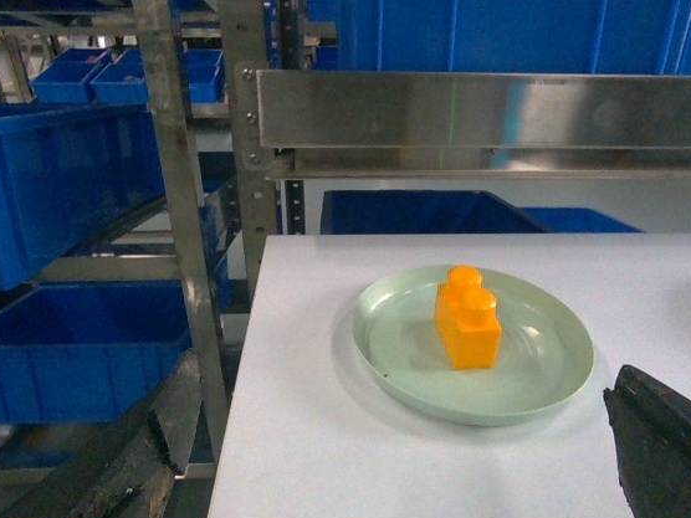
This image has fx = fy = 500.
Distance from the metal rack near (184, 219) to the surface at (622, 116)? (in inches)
19.6 inches.
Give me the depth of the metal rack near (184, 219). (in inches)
25.0 inches.
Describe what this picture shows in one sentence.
An orange toy brick with rounded studs sits on a pale green plate on a white table, with dark gripper fingers at the sides and blue bins on a metal rack behind.
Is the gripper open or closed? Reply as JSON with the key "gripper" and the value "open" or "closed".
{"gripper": "open"}
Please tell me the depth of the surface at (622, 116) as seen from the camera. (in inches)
19.0 inches.
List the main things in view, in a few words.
orange toy brick, pale green plate, white table, blue bins, metal rack, gripper fingers
